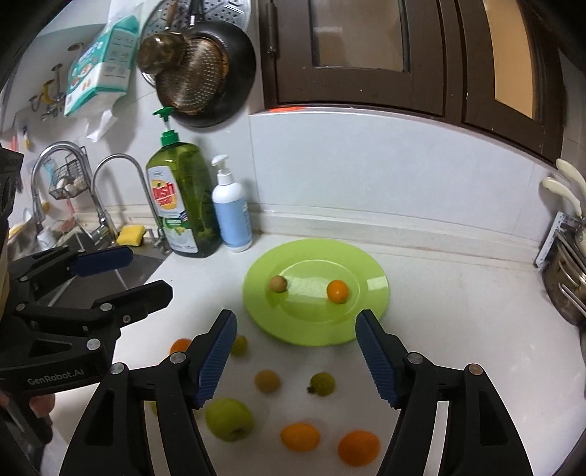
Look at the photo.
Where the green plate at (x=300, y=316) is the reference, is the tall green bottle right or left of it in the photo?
left

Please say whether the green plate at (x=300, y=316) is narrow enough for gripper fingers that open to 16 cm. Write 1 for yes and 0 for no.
0

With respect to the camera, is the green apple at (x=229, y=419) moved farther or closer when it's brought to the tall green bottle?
farther

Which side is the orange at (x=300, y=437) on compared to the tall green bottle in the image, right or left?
right

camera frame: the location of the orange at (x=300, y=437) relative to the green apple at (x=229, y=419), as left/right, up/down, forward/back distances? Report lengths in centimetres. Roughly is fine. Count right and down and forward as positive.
(7, 2, 0)

